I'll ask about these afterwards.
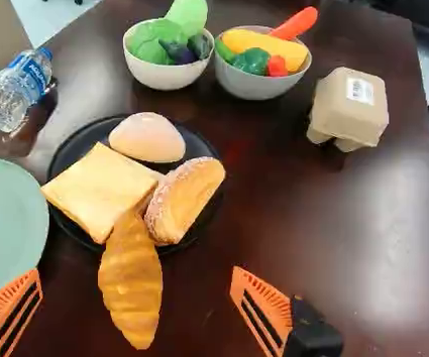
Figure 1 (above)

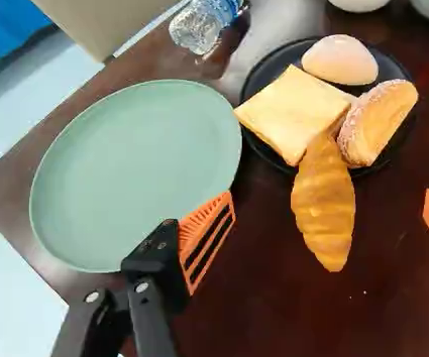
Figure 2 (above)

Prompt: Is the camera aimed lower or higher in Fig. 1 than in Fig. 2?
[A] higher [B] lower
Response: A

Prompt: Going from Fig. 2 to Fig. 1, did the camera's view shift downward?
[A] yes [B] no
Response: B

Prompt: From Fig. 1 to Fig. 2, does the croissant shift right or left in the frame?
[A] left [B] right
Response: B

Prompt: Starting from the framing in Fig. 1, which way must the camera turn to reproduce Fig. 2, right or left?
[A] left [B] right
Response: A

